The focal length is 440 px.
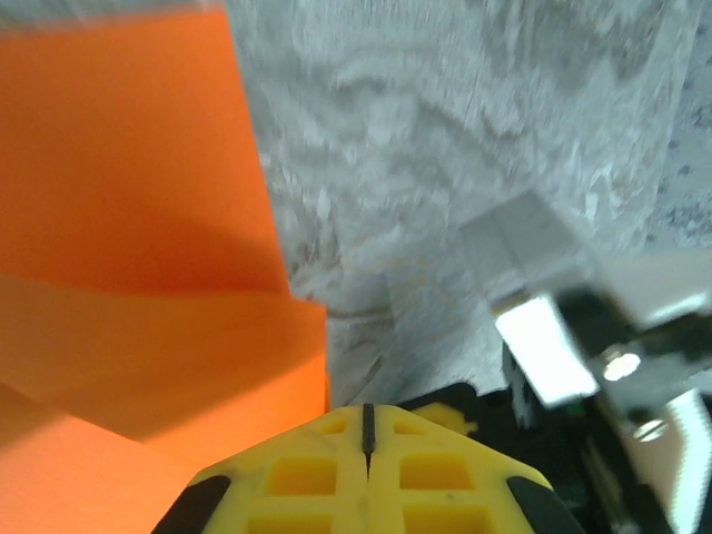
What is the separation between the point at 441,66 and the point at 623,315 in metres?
0.103

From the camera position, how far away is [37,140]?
71mm

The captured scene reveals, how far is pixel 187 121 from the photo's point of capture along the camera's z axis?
8.9 cm

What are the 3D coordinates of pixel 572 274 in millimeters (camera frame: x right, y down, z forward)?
(41, 1, 85)

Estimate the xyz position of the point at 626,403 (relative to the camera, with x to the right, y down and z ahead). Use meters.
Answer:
(0.056, 0.029, 0.092)

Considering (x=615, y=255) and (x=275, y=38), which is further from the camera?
(x=615, y=255)

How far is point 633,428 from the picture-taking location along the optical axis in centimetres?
9.6

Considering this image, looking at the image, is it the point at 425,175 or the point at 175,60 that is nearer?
the point at 175,60

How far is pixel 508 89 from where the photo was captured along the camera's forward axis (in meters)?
0.184

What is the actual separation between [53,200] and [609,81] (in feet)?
1.001

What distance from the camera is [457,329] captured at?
0.680ft

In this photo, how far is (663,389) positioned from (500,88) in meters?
0.133

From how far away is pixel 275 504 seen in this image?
0.056 m

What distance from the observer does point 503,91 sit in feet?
0.594

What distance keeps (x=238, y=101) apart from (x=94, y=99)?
29 millimetres

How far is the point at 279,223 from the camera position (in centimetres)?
11.5

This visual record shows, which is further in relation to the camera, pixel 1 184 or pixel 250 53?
pixel 250 53
